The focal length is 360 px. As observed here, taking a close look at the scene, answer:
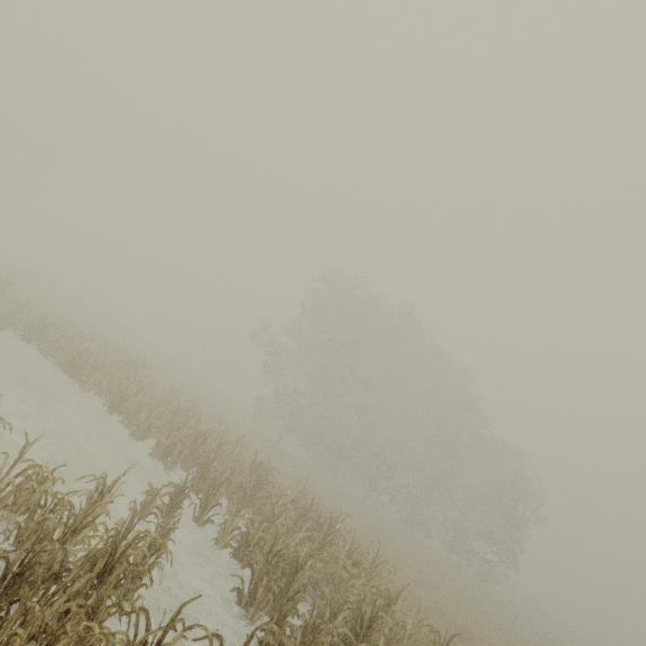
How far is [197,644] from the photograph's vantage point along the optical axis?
607 centimetres

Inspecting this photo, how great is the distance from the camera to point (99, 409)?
48.4 feet

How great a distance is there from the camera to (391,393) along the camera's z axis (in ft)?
110

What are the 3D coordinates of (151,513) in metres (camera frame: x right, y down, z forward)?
(-3.91, 4.38, 7.99)

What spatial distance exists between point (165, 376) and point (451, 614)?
26.2 m

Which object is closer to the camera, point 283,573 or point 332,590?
point 283,573

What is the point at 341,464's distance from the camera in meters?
28.7

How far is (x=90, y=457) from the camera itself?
10.5m

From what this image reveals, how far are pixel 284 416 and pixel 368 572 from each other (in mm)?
24503

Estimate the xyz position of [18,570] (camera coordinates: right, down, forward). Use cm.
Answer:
(-344, 281, 389)

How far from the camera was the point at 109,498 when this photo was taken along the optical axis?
6.22m

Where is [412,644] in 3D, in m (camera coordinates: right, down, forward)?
(2.19, 7.91, 8.55)

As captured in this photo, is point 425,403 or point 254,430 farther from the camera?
point 254,430

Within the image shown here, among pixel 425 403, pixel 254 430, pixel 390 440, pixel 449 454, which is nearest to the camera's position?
pixel 449 454

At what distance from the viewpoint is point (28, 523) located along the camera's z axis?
495 centimetres

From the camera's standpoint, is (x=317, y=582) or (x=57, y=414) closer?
(x=317, y=582)

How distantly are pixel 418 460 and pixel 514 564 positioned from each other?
384 inches

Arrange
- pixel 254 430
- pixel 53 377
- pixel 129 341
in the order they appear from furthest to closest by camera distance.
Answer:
pixel 129 341
pixel 254 430
pixel 53 377

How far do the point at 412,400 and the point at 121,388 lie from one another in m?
29.5

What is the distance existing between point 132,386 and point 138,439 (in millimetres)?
2823
